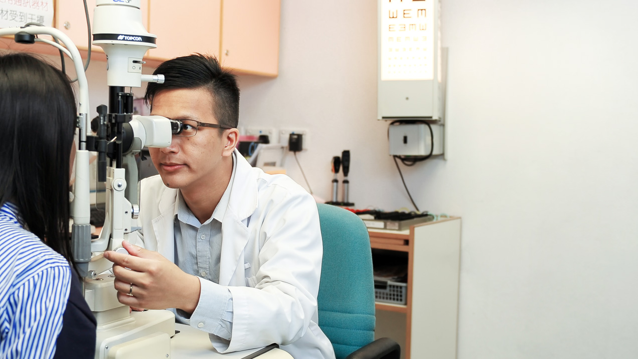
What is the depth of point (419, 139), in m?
2.730
